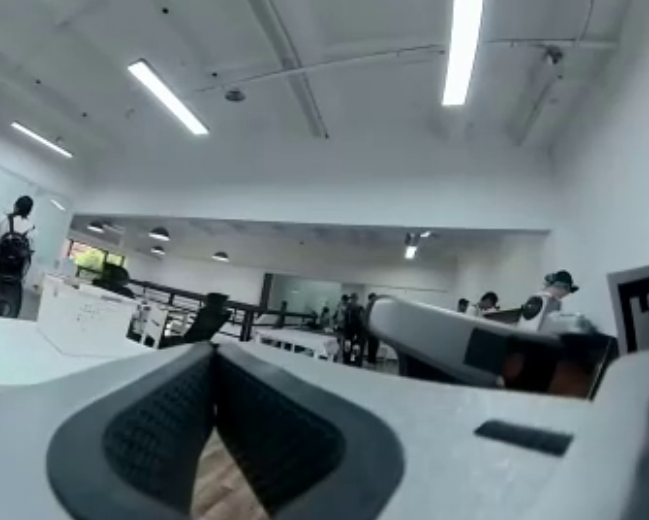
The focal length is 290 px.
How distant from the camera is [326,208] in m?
3.860

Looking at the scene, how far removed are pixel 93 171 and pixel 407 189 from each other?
6144mm

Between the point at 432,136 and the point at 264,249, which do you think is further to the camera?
the point at 264,249

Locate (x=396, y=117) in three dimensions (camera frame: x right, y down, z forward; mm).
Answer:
(1002, -1753, 3617)

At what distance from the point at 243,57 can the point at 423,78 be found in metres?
2.018

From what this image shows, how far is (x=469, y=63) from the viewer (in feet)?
6.302

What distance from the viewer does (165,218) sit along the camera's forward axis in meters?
4.322

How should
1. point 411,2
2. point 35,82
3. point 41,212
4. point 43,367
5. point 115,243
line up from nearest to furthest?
point 43,367 → point 411,2 → point 35,82 → point 41,212 → point 115,243

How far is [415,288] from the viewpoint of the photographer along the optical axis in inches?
242.22

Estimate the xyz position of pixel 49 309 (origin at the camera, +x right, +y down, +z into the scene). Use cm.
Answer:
(-93.8, 23.2, 74.2)

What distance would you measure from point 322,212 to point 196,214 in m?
1.948

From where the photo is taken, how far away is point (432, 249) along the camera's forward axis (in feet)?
20.322

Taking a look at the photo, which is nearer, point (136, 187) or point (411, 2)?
point (411, 2)

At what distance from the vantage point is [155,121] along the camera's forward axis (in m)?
3.921

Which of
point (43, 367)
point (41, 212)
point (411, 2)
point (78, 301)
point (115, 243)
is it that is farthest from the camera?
point (115, 243)

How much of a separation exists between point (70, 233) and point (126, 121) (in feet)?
9.085

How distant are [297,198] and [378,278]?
2924 mm

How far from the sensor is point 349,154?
3.884 m

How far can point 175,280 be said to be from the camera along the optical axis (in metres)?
5.701

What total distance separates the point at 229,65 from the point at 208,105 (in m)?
0.846

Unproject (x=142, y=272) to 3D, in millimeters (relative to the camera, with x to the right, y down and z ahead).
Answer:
(-3954, 418, 5674)

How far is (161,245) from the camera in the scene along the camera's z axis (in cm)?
595.1

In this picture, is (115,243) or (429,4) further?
(115,243)
